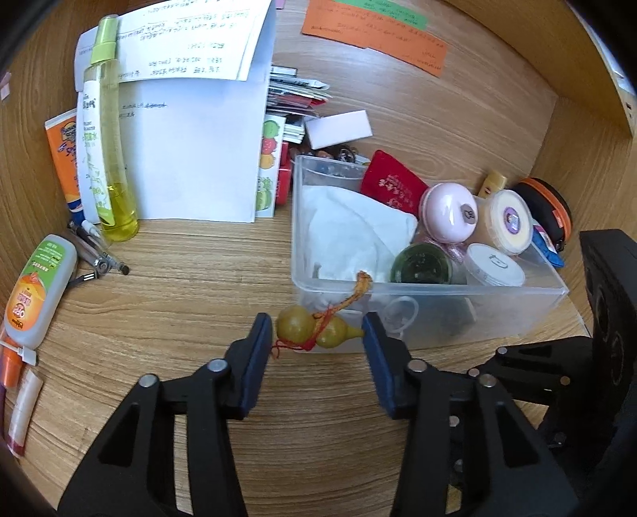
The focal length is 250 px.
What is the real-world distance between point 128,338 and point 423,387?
17.5 centimetres

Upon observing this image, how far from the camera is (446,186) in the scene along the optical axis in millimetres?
206

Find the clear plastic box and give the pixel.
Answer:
[438,288]

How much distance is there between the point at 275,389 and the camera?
129 mm

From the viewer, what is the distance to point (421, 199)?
0.228 metres

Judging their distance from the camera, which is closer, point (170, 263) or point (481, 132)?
point (170, 263)

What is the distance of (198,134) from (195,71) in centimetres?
7.3

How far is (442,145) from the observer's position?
33.9cm

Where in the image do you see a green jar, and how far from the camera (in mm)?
[422,267], 140 mm

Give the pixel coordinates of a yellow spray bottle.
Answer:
(106, 159)

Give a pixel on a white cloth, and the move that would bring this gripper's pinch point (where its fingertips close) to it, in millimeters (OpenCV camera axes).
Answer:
[350,235], offset (22, -50, 37)

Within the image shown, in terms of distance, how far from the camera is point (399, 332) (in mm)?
143

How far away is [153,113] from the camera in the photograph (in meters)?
0.155

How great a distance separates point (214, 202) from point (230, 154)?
53mm

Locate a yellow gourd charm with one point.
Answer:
(311, 327)

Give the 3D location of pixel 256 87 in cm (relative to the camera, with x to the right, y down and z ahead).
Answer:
(-5.0, -13.6, 15.7)

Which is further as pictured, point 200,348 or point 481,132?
point 481,132

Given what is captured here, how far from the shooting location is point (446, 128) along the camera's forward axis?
1.046 ft

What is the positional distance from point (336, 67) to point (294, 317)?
314 millimetres

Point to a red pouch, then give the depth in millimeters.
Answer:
[394,187], 219 millimeters

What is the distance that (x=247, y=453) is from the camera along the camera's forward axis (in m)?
0.096

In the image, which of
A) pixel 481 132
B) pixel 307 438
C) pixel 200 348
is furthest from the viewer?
pixel 481 132

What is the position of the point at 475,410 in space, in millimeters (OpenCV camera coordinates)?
(49, 48, 54)
